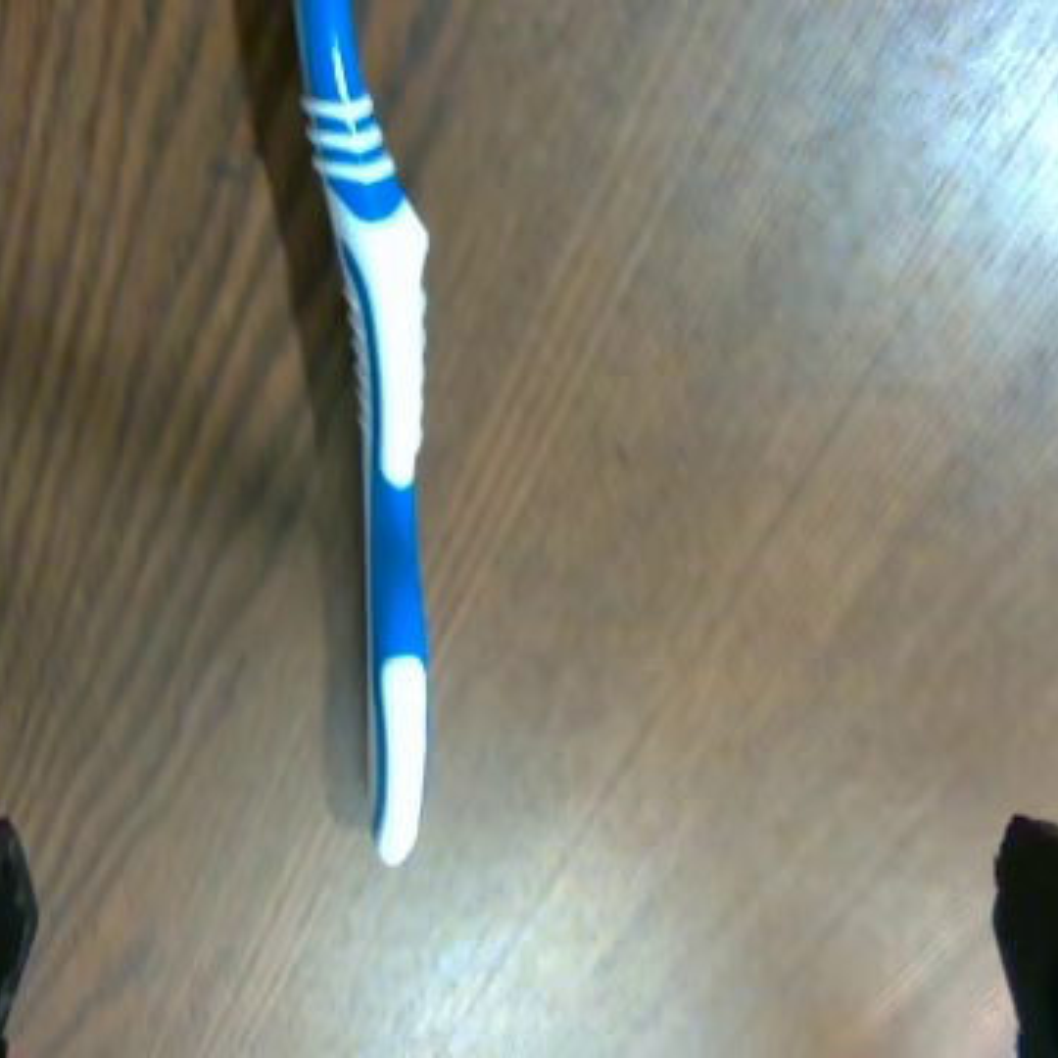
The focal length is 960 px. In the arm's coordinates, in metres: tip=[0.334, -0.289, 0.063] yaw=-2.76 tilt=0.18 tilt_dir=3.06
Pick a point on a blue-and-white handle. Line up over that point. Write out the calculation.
Blue-and-white handle: at (371, 216)
Spot straight below the gripper: (426, 556)
Gap right in the image ≈ -0.006 m
Gap up in the image ≈ 0.053 m
Image right, in the arm's axes = (cos(yaw), sin(yaw)) = (cos(-2.76), sin(-2.76)) = (-0.928, -0.372)
Image up, in the arm's axes = (-sin(yaw), cos(yaw)) = (0.372, -0.928)
Move = gap right × image right + gap up × image up = -0.006 × (-0.928, -0.372) + 0.053 × (0.372, -0.928) = (0.025, -0.047) m
New position = tip + move = (0.334, -0.289) + (0.025, -0.047) = (0.359, -0.336) m
Distance to move = √(0.025² + (-0.047)²) = 0.053 m
Lined up already (within 0.02 m)? 0.053 ≥ 0.02, so no
